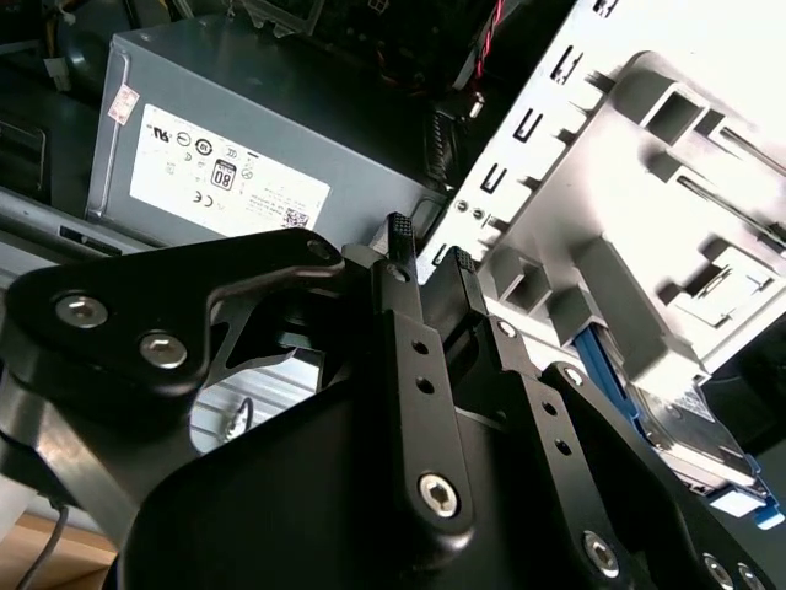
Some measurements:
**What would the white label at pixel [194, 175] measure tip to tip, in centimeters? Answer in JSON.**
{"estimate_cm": 7.7}

